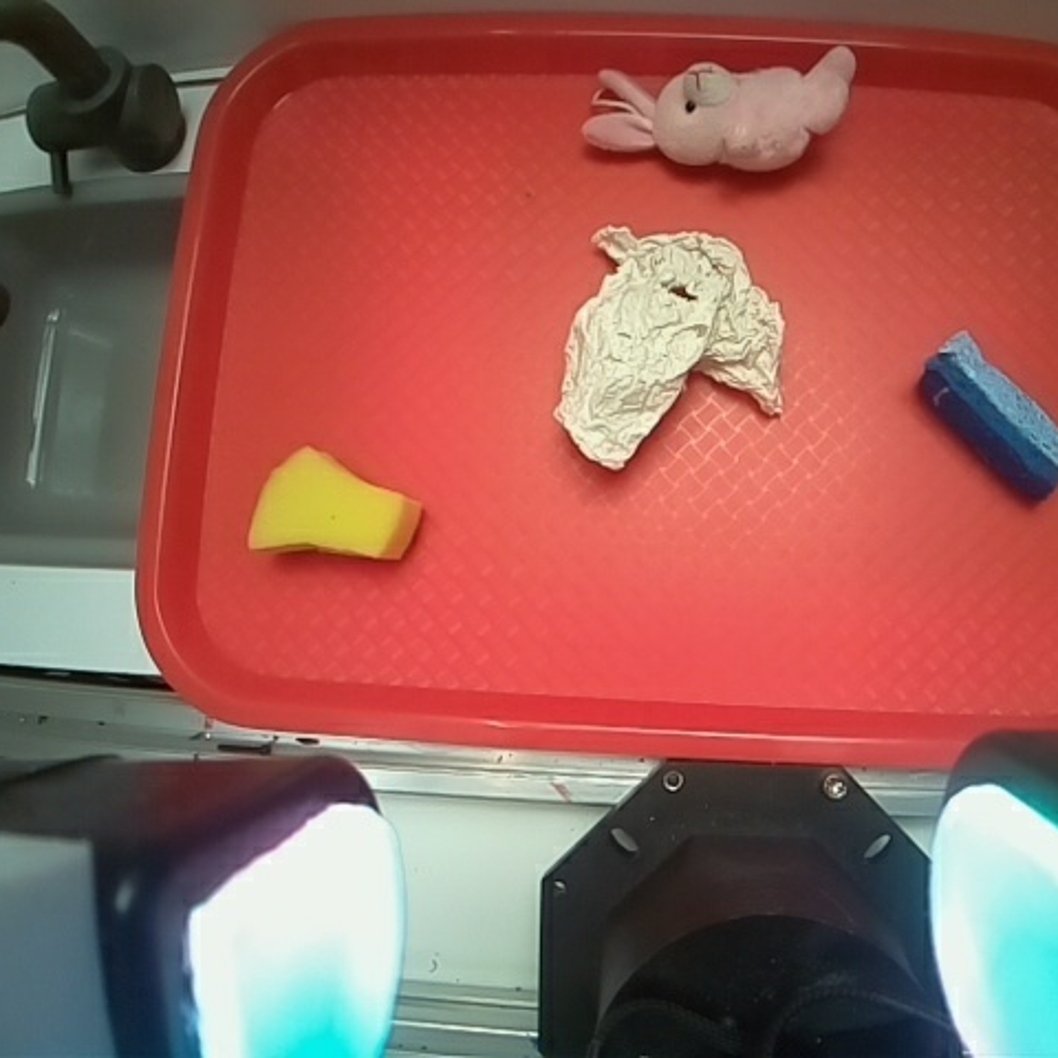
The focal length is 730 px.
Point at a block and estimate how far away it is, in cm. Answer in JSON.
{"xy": [997, 415], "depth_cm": 28.5}
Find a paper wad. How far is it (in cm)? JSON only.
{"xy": [666, 342], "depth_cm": 29.3}
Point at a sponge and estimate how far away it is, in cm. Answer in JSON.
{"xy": [331, 508], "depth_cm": 28.9}
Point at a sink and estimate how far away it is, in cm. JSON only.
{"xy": [60, 375], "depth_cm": 32.1}
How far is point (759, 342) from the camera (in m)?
0.298
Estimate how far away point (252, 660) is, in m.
0.304
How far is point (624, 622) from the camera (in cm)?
30.2
